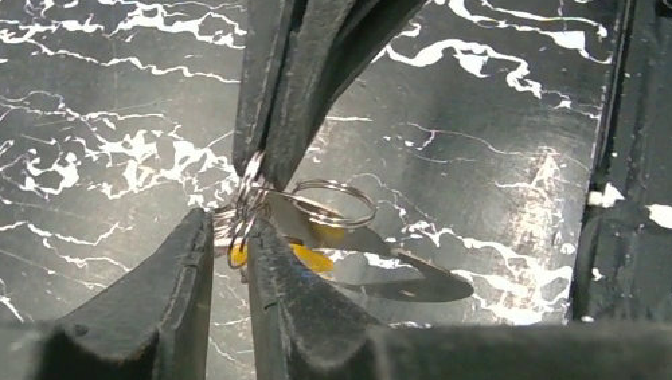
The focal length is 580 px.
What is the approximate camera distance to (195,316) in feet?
0.342

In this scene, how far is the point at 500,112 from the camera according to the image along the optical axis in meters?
0.380

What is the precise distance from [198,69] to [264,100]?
0.933ft

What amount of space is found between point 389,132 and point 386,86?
3.2 cm

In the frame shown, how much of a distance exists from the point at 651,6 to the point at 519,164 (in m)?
0.140

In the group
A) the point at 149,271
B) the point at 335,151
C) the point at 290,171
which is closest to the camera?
the point at 149,271

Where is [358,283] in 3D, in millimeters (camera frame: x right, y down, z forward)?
(11, 55, 351)

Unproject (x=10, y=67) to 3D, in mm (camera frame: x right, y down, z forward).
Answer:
(-247, -92, 402)

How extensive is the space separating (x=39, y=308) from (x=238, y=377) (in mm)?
136

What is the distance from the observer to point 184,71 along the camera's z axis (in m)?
0.396

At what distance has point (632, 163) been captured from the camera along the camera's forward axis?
371 millimetres

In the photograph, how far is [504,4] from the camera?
1.321ft

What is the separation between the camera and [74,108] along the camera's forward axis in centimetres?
39.1

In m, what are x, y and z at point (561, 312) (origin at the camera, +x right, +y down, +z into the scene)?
(0.120, 0.066, 0.345)

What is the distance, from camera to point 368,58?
0.520ft

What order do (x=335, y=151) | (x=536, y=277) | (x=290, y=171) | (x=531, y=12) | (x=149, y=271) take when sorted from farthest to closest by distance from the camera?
(x=531, y=12)
(x=335, y=151)
(x=536, y=277)
(x=290, y=171)
(x=149, y=271)

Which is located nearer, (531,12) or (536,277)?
(536,277)

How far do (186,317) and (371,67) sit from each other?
1.067 ft

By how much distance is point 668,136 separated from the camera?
375 millimetres

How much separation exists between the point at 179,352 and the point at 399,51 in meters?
0.343

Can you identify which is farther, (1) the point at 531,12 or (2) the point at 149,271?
(1) the point at 531,12

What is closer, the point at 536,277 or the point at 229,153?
the point at 536,277

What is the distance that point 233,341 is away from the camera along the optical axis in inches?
13.50
